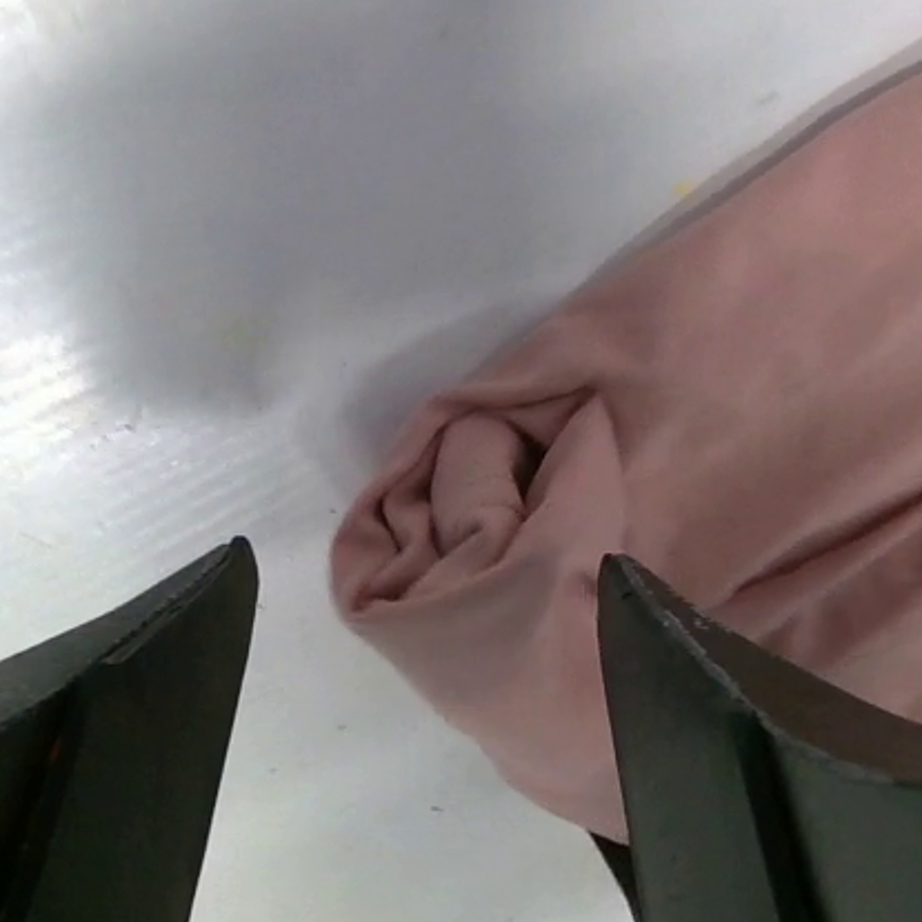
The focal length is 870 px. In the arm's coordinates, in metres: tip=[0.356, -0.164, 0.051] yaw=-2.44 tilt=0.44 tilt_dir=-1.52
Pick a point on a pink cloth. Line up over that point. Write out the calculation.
Pink cloth: at (865, 405)
Spot straight below the gripper: (377, 447)
Error right in the image ≈ 0.115 m
Error up in the image ≈ 0.000 m
Image right, in the arm's axes = (cos(yaw), sin(yaw)) = (cos(-2.44), sin(-2.44)) = (-0.764, -0.645)
Image up, in the arm's axes = (-sin(yaw), cos(yaw)) = (0.645, -0.764)
Move = error right * image right + error up * image up = 0.115 * (-0.764, -0.645) + 0.000 * (0.645, -0.764) = (-0.088, -0.074) m
Goal = tip + move = (0.356, -0.164) + (-0.088, -0.074) = (0.268, -0.238) m
Distance to move = sqrt((-0.088)^2 + (-0.074)^2) = 0.115 m
Lined up already (within 0.02 m)? 0.115 >= 0.02, so no
